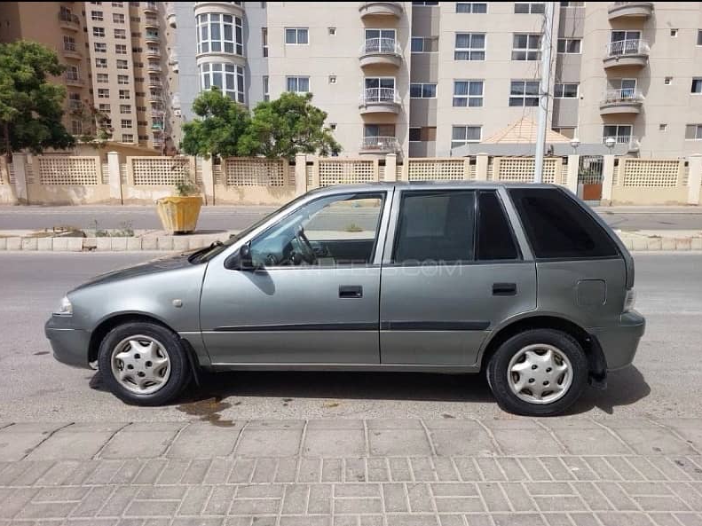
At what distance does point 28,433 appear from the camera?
313 cm

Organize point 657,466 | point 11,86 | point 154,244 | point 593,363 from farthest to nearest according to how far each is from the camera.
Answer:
point 11,86 > point 154,244 > point 593,363 > point 657,466

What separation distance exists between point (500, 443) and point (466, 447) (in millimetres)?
229

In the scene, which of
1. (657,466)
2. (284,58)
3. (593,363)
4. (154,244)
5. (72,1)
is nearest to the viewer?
(657,466)

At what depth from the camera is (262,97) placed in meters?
39.1

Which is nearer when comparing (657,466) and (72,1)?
(657,466)

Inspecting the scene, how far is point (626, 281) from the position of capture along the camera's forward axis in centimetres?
333

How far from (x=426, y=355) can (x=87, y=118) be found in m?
58.7

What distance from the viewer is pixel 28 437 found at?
10.0 feet

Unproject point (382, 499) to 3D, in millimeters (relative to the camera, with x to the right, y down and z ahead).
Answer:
(158, 1207, 2435)

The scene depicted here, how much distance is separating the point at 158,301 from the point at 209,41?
38.9 m

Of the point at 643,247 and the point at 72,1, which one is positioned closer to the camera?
the point at 643,247

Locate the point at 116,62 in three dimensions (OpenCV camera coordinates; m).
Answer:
(-33.56, -28.73, 68.53)

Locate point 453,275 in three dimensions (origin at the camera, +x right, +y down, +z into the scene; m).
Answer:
(0.72, 0.09, 3.34)

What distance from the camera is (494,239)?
3.39 metres

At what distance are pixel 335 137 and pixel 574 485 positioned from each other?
3556 centimetres

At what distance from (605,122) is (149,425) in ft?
131

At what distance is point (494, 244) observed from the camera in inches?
133

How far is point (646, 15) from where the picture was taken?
3351 centimetres

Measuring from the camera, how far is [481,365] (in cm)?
348

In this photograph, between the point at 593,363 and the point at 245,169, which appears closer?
the point at 593,363

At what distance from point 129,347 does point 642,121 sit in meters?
40.7

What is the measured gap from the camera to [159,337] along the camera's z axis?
3.45 metres
